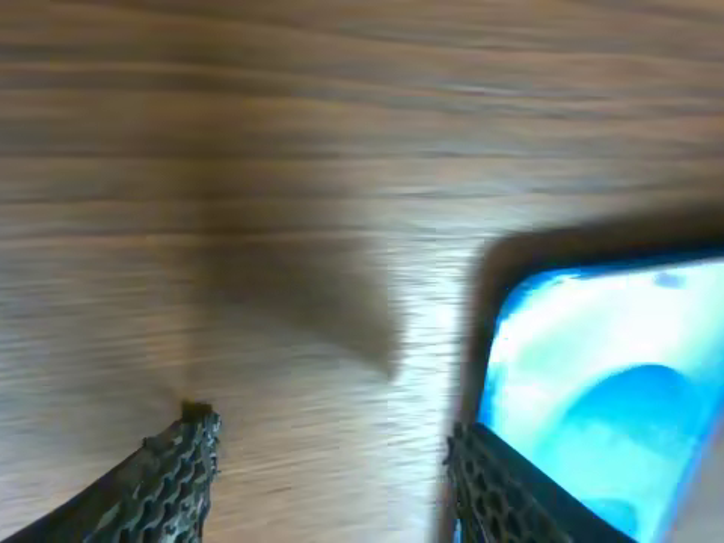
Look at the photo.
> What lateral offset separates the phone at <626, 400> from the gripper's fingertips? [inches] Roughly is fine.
3 inches right.
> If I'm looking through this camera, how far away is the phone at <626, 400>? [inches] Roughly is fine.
Approximately 5 inches.
